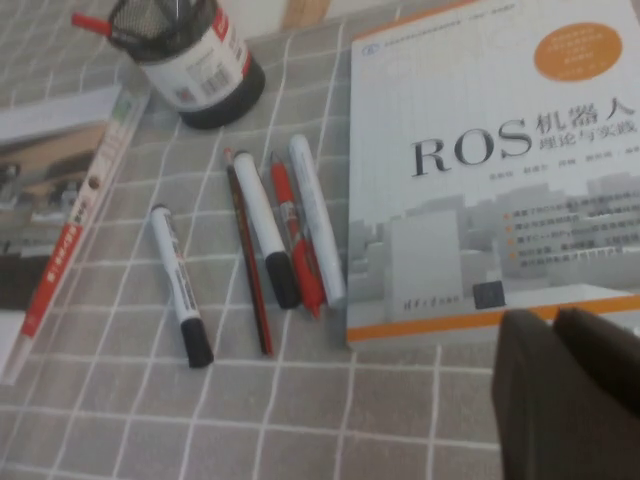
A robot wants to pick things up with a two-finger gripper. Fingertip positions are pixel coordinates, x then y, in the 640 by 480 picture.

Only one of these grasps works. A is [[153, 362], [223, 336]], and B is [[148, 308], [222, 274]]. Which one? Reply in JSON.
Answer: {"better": "B", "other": "off_balance"}

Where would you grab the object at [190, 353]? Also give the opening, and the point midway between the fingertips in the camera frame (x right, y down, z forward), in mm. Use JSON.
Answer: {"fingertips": [[161, 293], [203, 269]], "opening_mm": 35, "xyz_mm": [-91, 25, 426]}

